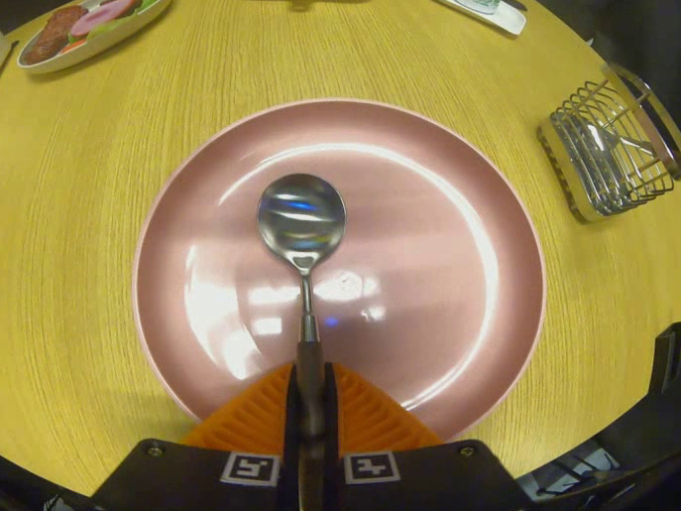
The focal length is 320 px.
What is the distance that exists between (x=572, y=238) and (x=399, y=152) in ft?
0.48

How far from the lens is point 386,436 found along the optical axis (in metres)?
0.09

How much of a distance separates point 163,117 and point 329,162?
4.92 inches

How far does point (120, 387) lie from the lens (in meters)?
0.13

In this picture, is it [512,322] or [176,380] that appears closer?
[176,380]

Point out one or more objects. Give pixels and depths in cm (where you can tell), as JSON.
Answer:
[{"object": "round wooden table", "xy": [70, 268], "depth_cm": 14.6}, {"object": "pink plate", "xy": [428, 268], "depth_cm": 16.5}, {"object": "spoon", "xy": [301, 219], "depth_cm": 14.9}, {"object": "fork", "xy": [650, 145]}, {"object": "small white tray", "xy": [512, 19]}, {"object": "oval dish", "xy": [95, 26]}]

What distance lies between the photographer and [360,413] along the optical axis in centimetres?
10.3

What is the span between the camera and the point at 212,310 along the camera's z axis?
14.3 centimetres

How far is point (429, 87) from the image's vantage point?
215 millimetres

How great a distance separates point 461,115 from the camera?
0.688 ft

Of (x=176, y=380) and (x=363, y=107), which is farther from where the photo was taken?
(x=363, y=107)

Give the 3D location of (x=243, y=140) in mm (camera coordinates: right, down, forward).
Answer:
(-49, -67, 151)

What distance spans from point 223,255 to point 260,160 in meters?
0.06

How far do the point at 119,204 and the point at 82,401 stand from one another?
140 millimetres

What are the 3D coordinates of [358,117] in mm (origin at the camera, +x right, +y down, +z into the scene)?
(11, -87, 164)

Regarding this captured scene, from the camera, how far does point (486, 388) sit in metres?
0.14

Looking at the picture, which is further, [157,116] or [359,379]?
[157,116]

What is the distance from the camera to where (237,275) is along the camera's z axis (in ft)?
0.49
